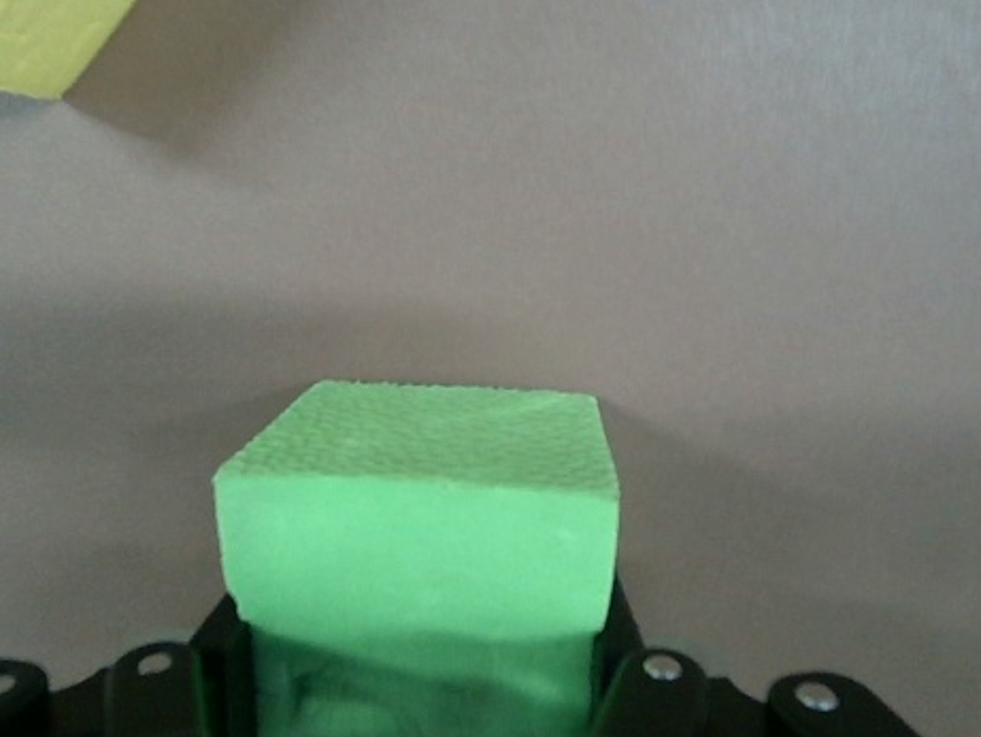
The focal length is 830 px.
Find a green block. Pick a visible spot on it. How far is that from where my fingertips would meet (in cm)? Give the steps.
Where the fingertips would meet: pixel (433, 615), depth ≈ 16.4 cm
Green block: pixel (420, 533), depth ≈ 11.8 cm
Ahead = object depth − fingertip depth = 11.8 − 16.4 = -4.6 cm
Right of the fingertips ≈ 0.1 cm
Down from the fingertips ≈ -2.9 cm
Distance = √(ahead² + right² + down²) = √((-4.6)² + 0.1² + (-2.9)²) = 5.4 cm
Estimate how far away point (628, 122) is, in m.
0.17
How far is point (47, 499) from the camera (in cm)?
18.9
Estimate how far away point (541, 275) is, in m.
0.17
